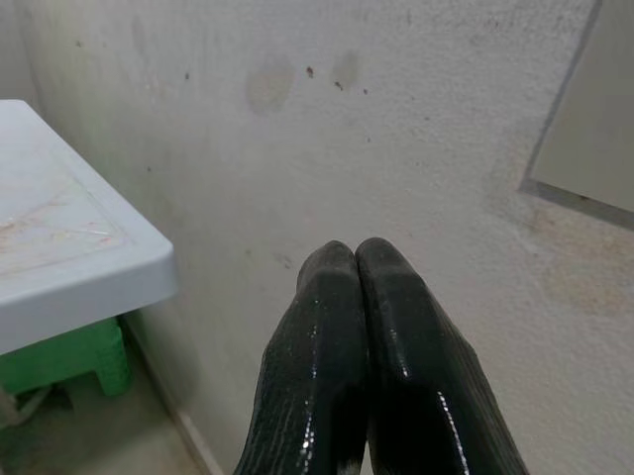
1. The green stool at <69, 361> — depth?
36 inches
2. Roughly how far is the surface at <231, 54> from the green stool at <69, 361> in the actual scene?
34 inches
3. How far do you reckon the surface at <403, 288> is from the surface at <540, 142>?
7 inches
